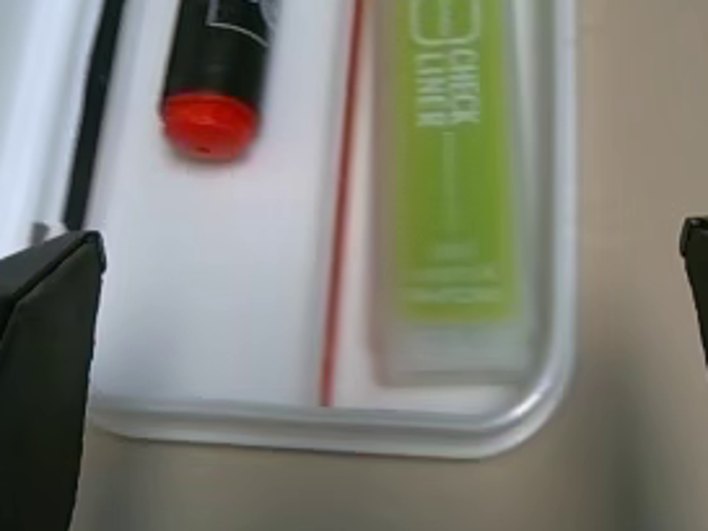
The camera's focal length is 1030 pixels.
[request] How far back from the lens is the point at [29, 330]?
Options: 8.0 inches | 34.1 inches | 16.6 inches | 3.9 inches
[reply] 3.9 inches
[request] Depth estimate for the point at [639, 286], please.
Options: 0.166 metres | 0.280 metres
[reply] 0.166 metres
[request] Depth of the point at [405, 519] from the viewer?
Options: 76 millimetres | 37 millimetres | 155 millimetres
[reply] 155 millimetres
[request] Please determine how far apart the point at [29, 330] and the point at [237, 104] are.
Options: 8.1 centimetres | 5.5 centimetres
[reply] 8.1 centimetres
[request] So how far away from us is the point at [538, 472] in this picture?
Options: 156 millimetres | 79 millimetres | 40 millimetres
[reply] 156 millimetres
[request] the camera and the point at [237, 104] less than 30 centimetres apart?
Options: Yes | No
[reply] Yes
